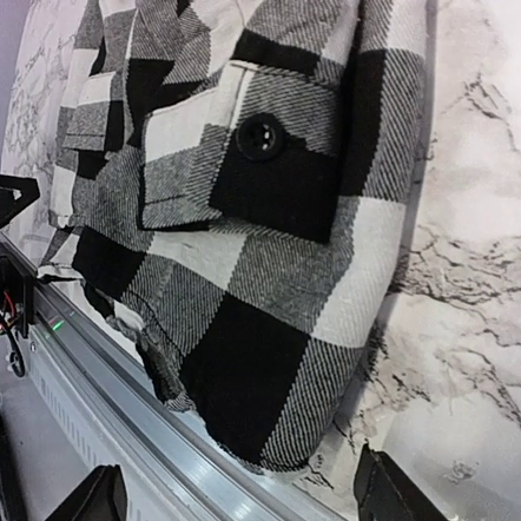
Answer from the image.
Operator: Would the gripper fingertips overshoot the button given a forward move of 0.9 inches?
Robot: no
Operator: Can you tell me whether the gripper should move up or down in the image to get closer to the button?
Robot: up
Operator: Say the robot moves its gripper 3 inches forward in the direction it's pointing. Would the fingertips end up short of where they'd be level with the fabric at (238, 136)?
Robot: no
